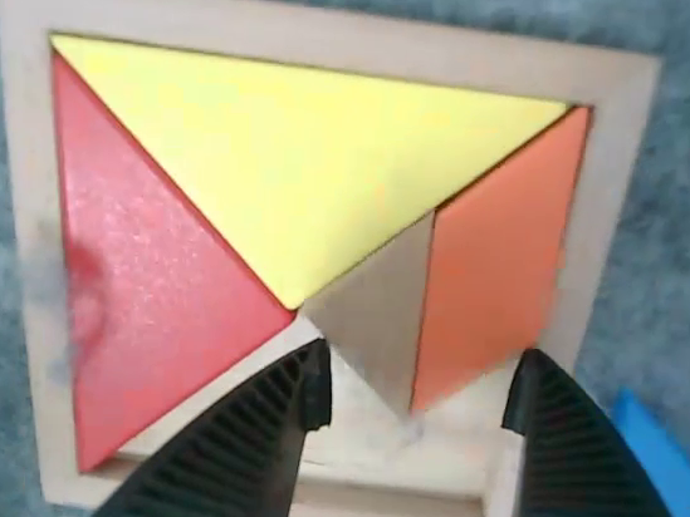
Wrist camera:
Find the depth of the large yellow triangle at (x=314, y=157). about 111 mm
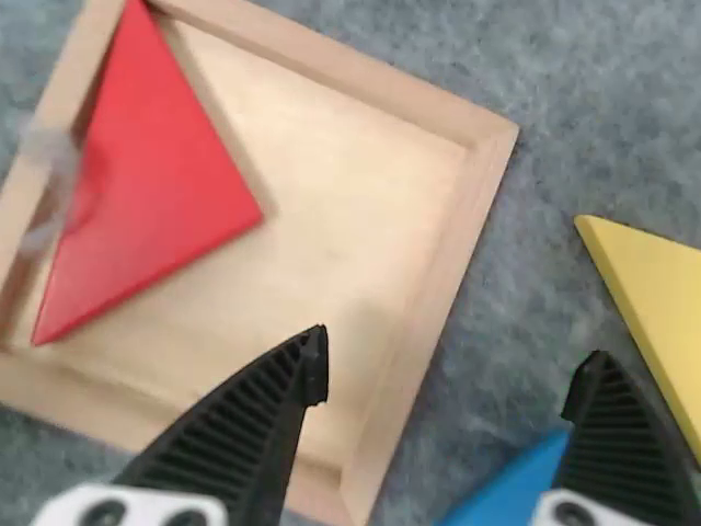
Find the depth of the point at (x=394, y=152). about 143 mm
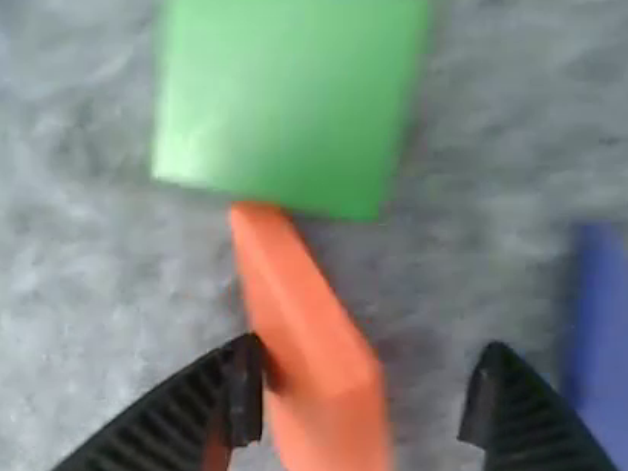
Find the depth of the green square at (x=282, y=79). about 100 mm
